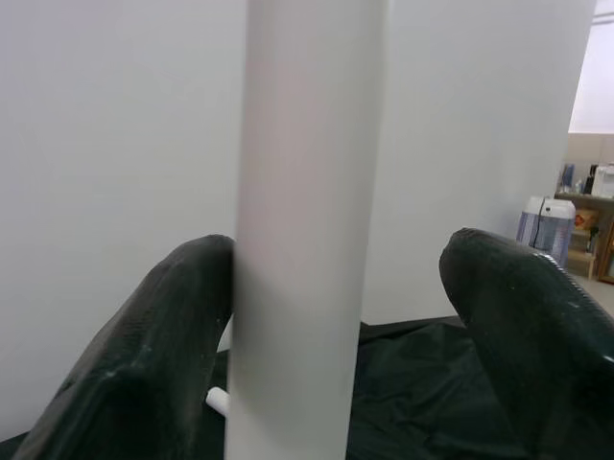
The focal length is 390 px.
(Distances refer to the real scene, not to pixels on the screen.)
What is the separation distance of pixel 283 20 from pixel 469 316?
0.07 m

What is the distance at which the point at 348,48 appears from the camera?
0.08 m

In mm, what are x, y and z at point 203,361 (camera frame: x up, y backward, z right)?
(-25, -75, -21)

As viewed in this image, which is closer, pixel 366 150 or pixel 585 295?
pixel 585 295

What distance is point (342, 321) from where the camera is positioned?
0.300 ft

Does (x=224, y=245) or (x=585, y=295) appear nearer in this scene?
(x=585, y=295)

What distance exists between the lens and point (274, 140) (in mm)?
83

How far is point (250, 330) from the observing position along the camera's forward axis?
89 mm

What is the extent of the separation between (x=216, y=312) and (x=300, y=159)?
1.43 inches

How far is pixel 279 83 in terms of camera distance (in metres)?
0.08

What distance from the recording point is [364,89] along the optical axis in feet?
0.28

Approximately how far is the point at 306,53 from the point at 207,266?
48 mm

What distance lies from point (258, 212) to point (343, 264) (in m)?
0.02

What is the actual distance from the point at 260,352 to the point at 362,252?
3.3 cm

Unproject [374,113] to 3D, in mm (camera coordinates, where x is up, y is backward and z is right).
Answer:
(26, -89, 14)

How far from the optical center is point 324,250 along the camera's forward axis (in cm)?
8.6

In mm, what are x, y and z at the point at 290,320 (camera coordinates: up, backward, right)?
(-20, -86, -5)

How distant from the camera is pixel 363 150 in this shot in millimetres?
87

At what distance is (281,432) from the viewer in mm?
91
